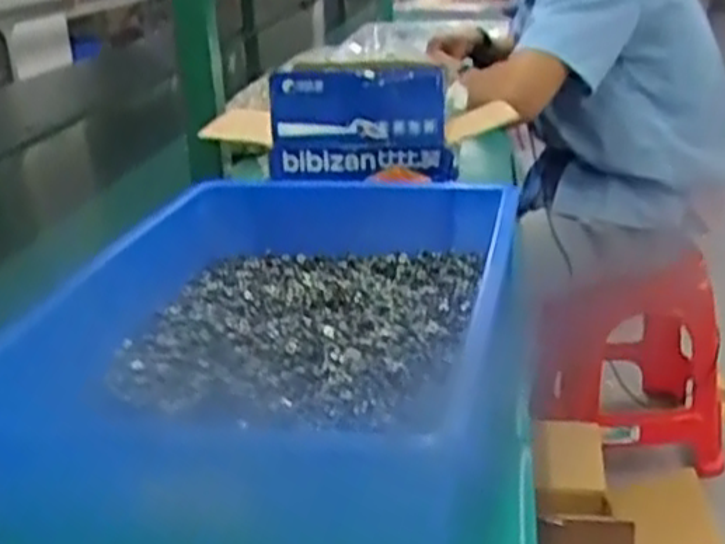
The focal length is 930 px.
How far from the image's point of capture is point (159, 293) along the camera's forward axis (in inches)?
29.81

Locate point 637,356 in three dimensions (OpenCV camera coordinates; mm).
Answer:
(595, 184, 2007)

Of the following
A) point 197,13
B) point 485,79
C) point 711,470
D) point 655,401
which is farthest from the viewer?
point 655,401

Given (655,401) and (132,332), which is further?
(655,401)

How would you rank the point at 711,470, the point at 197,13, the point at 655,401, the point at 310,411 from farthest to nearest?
1. the point at 655,401
2. the point at 711,470
3. the point at 197,13
4. the point at 310,411

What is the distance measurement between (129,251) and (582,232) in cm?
102.2

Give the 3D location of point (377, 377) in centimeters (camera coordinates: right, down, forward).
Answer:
(1.0, 6.6, 57.4)

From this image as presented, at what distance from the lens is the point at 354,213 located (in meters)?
0.821

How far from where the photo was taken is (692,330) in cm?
192.2

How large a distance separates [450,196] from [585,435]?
0.931 m

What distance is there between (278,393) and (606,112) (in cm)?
112.5

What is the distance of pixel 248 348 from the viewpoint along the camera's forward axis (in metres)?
0.617

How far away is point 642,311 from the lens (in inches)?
74.24

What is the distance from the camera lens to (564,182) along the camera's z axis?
5.345 ft

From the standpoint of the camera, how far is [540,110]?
60.64 inches

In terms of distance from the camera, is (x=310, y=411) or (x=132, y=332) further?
(x=132, y=332)

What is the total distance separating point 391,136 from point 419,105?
3.8 cm

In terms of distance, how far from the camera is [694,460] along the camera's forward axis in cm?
181.4

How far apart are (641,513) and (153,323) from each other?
1031 millimetres

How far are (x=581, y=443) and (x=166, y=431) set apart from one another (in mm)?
1177

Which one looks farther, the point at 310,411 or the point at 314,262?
the point at 314,262

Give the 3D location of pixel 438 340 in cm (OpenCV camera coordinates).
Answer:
(5.2, 4.7, 64.1)

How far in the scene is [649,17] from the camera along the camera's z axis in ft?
4.661
